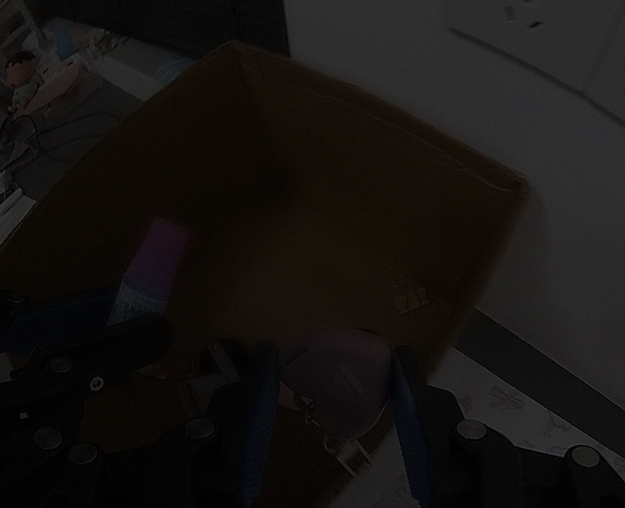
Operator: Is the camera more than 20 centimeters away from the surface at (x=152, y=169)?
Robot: Yes.
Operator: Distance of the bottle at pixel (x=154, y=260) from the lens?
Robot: Around 14 centimeters.
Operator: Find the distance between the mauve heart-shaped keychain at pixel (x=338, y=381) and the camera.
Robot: Around 12 centimeters.
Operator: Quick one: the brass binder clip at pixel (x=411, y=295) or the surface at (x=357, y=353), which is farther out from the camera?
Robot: The brass binder clip at pixel (x=411, y=295).
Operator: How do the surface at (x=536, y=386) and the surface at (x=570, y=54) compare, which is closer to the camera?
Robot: The surface at (x=570, y=54).
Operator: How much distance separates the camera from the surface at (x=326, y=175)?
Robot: Around 38 centimeters.
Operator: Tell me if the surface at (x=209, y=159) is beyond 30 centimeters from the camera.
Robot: Yes.
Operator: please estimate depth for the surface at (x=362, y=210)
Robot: Around 38 centimeters.
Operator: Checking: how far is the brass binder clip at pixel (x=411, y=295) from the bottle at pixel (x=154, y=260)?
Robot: Around 30 centimeters.
